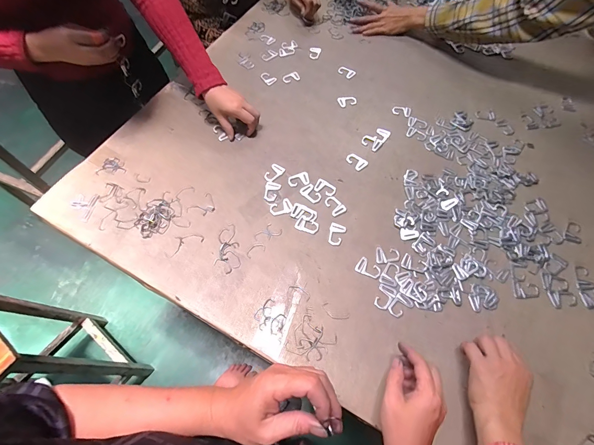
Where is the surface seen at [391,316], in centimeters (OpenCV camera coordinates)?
(15.4, 15.4, 51.4)

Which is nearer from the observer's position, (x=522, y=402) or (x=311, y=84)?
(x=522, y=402)

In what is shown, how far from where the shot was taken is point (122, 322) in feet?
4.30

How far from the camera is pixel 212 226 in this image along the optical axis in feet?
1.94

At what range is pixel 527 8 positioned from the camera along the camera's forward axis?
2.194 ft

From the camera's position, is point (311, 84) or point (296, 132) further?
point (311, 84)

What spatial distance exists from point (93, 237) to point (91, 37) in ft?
1.23

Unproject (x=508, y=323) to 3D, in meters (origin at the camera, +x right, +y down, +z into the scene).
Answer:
(0.338, 0.161, 0.505)

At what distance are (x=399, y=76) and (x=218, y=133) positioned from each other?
1.554ft

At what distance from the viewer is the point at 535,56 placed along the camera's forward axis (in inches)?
32.94

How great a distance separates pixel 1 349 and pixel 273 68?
34.43 inches

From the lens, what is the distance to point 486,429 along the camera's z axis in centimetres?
38.2

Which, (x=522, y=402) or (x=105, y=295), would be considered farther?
(x=105, y=295)

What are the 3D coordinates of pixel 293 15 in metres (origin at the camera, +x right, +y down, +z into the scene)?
(-0.010, -0.622, 0.947)

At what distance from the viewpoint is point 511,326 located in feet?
1.65

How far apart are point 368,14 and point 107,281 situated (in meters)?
1.43

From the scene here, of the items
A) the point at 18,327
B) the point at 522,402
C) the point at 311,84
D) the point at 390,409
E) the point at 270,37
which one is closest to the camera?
the point at 390,409

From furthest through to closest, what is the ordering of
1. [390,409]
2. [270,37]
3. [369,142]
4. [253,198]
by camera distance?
[270,37]
[369,142]
[253,198]
[390,409]

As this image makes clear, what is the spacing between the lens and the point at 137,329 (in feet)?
4.24

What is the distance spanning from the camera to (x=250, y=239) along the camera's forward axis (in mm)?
578

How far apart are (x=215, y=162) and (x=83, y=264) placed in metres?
1.19

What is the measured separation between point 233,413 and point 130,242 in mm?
396

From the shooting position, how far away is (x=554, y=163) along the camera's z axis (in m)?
0.67
